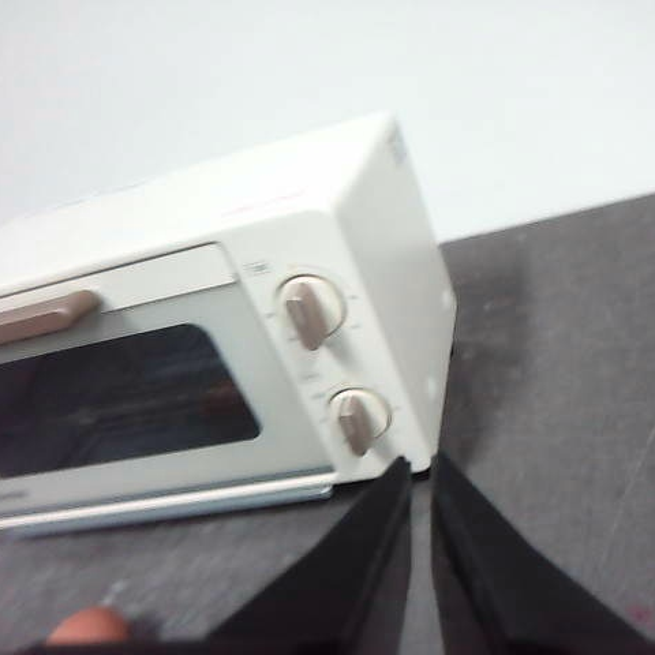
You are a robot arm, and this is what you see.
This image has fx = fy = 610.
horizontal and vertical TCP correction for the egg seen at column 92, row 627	left 17.6 cm; down 20.0 cm
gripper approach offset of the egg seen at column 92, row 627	14.8 cm
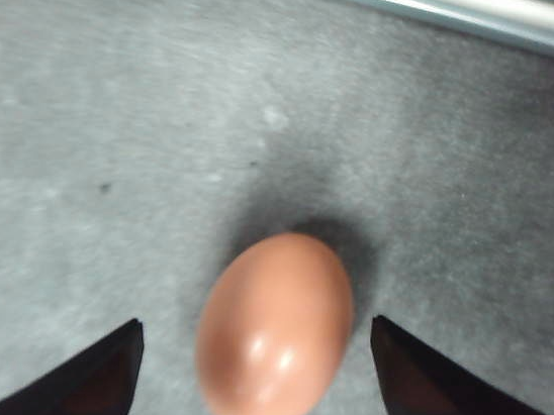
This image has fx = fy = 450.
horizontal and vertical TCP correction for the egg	right 0.4 cm; up 0.2 cm
